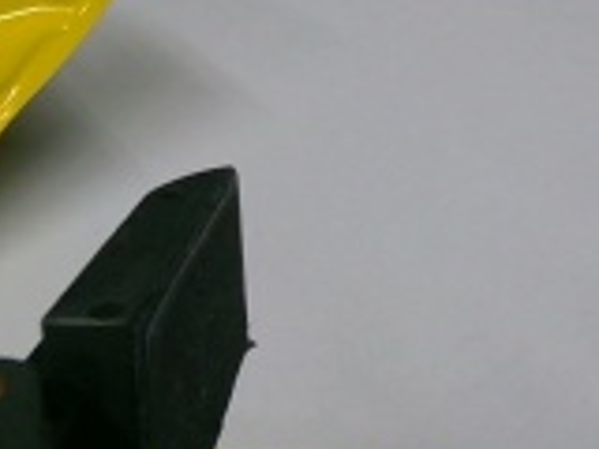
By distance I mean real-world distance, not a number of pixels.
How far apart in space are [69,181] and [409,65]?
6.84 inches

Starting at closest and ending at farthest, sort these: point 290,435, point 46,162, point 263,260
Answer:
point 290,435 → point 263,260 → point 46,162

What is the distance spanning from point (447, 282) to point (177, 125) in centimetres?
15.6

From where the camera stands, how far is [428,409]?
27.7 centimetres

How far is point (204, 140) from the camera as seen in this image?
1.260ft

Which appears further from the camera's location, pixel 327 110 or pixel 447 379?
pixel 327 110

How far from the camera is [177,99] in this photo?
0.407m

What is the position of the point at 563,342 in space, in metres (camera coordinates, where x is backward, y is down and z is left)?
(-0.289, 0.043, -0.096)

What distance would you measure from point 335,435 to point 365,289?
61 mm

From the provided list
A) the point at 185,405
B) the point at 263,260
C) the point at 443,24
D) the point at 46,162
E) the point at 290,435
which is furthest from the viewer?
the point at 443,24

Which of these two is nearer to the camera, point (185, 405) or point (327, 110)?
point (185, 405)

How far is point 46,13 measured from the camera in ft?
1.174

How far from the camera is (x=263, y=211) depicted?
349mm

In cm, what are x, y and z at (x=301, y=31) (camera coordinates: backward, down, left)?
(-44.1, -10.5, -0.2)

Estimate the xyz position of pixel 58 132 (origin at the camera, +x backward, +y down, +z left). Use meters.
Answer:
(-0.396, -0.044, 0.112)

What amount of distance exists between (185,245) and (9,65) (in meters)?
0.298

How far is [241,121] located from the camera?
391mm

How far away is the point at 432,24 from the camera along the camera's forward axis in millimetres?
438

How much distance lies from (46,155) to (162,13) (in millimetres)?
123

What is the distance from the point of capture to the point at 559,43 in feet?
1.365

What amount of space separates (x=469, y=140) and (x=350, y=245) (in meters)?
0.084

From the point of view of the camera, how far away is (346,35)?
43.6cm

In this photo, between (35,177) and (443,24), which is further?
(443,24)
